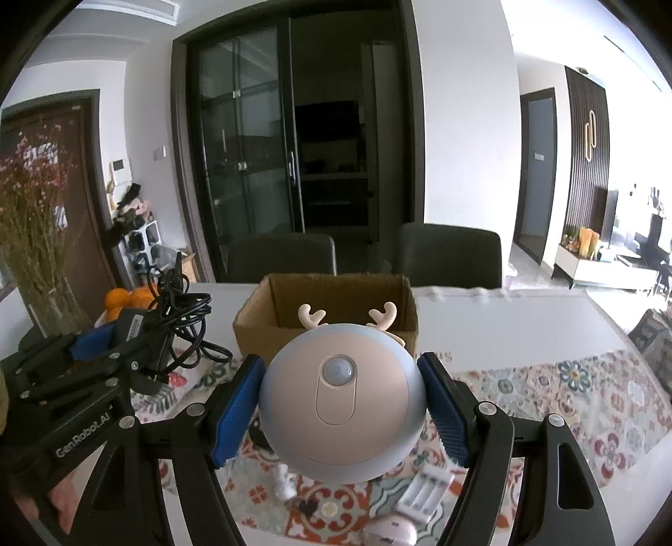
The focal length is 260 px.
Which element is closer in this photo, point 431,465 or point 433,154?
point 431,465

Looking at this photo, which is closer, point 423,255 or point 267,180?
point 423,255

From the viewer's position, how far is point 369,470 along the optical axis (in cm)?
7.9

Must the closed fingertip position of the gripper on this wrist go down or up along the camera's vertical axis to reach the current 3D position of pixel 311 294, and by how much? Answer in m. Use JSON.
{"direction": "up", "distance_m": 0.028}

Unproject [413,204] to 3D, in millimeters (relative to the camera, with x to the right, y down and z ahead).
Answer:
(416, -478, 1363)

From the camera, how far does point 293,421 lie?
85 millimetres

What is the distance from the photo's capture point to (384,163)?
4.759ft

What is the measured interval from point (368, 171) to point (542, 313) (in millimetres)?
1318

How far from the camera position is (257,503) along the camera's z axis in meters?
0.229

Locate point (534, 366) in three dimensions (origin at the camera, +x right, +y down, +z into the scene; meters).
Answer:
(0.376, 0.150, 0.381)

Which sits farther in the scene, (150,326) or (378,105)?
(378,105)

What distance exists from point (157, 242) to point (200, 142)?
818 millimetres

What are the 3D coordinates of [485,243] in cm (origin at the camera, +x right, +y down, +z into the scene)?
(48.4, -15.3, 75.4)

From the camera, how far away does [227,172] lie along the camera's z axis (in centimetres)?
148.0

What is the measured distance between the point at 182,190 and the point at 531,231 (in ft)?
13.447

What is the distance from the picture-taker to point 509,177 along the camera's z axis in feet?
3.805

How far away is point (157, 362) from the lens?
11.6 cm

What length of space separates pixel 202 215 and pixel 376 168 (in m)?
1.251

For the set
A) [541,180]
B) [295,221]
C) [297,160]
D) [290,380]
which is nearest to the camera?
[290,380]

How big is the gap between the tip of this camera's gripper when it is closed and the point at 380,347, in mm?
37

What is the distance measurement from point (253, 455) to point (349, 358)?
31.1 cm

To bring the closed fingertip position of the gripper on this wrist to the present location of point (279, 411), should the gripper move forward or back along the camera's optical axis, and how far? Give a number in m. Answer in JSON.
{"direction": "back", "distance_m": 0.041}

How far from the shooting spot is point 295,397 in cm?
8.9

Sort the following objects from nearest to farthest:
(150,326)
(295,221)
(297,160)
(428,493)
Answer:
(150,326) < (428,493) < (297,160) < (295,221)

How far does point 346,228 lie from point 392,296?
2.907 metres

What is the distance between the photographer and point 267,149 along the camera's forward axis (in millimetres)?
1380

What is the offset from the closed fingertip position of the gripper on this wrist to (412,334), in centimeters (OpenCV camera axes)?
(7.9, 1.3, 14.8)
